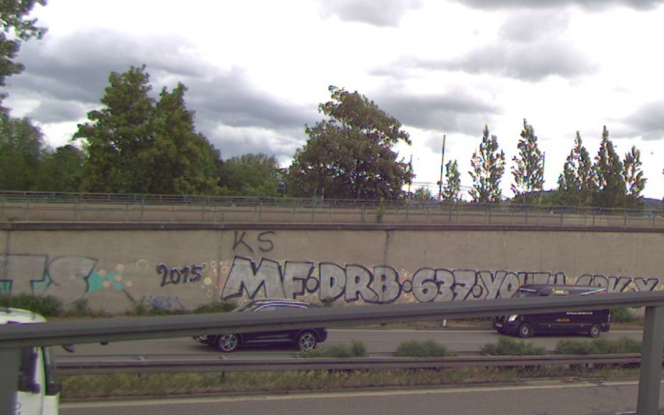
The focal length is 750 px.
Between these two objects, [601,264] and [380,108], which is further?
[380,108]

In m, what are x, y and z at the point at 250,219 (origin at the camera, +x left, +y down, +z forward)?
(3.49, 0.55, 34.46)

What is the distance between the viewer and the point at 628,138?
193 ft

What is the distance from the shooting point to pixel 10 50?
137 ft

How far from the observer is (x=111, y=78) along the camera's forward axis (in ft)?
138

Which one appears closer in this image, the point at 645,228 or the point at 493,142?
the point at 645,228

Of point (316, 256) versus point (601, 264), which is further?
point (601, 264)

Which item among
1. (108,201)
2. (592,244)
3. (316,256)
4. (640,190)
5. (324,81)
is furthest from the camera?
(640,190)

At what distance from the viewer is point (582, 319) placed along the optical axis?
35079mm

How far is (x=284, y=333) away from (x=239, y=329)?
1.51 meters

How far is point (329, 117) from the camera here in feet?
150

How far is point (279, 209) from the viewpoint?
4189cm

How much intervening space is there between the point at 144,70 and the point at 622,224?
28.8 meters

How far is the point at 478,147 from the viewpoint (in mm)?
60358

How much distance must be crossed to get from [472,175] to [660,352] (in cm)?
3578

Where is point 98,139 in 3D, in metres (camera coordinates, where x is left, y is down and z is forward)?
(11.86, -3.36, 41.44)

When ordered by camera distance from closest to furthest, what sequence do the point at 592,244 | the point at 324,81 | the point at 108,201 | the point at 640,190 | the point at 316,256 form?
1. the point at 316,256
2. the point at 108,201
3. the point at 592,244
4. the point at 324,81
5. the point at 640,190

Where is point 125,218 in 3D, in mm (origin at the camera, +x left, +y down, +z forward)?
(8310, 448, 32586)

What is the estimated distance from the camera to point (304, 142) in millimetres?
45465

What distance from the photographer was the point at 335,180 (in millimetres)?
47719

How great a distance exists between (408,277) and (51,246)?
52.6ft

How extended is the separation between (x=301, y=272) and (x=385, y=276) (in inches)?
174

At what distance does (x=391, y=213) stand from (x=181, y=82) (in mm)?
13743
